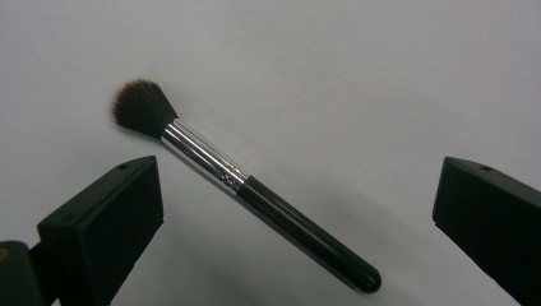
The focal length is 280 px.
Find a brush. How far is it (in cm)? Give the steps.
Position in the image: (143, 111)
Opposite edges: (118, 91), (379, 274)
Span in pixels = sqrt((379 - 118)^2 + (274 - 91)^2) = 319 px
Real span: about 15.0 cm
Distance from the camera = focal length * real span / span in pixels = 280 * 15.0 / 319 = 13.2 cm
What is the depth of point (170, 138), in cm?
13.6
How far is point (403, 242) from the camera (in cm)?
13.3
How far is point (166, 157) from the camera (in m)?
0.144
